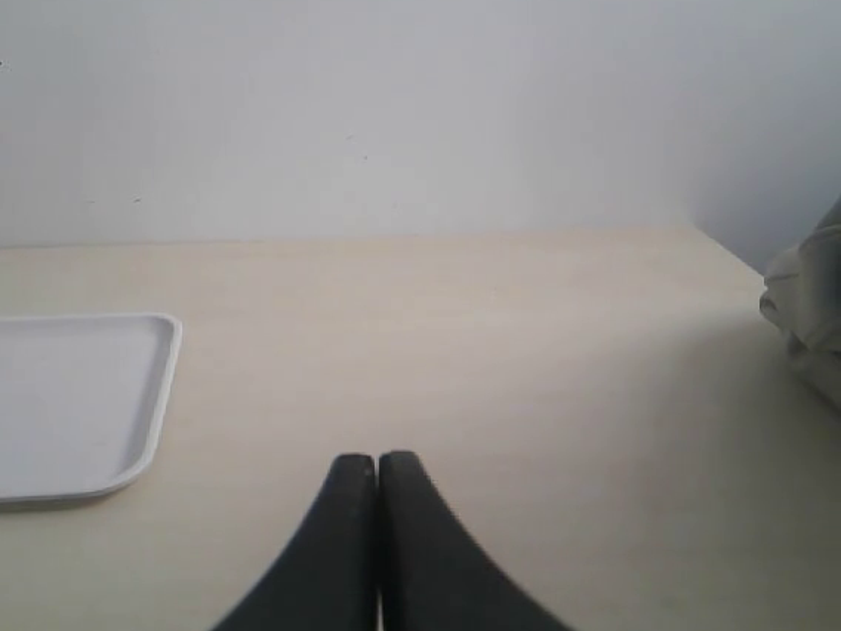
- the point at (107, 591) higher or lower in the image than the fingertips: lower
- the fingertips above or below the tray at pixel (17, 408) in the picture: below
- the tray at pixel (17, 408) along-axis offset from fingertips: 306 mm
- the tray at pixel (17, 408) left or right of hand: left
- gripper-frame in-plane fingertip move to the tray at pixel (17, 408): 214 mm to the left / 145 mm down
